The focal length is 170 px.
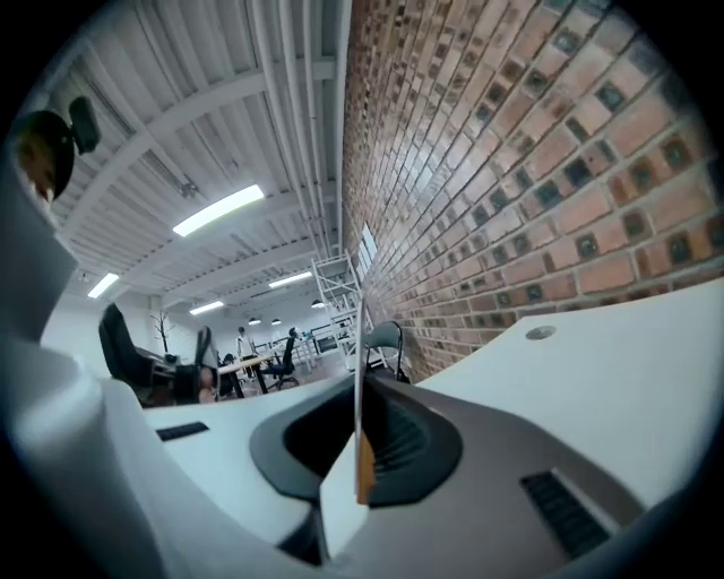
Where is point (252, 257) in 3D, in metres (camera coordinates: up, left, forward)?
(0.738, 2.542, 3.533)

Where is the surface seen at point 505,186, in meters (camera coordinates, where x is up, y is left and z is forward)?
(0.241, -0.333, 0.294)

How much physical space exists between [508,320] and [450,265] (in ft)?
0.91

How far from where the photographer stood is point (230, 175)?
5.103 ft

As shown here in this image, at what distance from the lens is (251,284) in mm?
4114

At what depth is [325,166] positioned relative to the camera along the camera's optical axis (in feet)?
6.65

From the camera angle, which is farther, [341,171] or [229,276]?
[229,276]

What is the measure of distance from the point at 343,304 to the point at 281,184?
218.7 centimetres

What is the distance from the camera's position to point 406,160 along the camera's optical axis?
600 mm

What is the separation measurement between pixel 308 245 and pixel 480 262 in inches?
149.67

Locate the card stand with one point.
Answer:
[359, 374]

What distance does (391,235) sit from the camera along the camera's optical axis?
1.01 m

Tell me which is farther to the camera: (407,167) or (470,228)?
(407,167)

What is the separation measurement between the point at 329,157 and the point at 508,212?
2337mm

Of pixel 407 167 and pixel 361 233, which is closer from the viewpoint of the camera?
pixel 407 167

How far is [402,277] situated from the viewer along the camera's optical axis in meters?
1.06

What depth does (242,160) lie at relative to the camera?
4.749 ft

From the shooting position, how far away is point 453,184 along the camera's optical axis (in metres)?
0.45
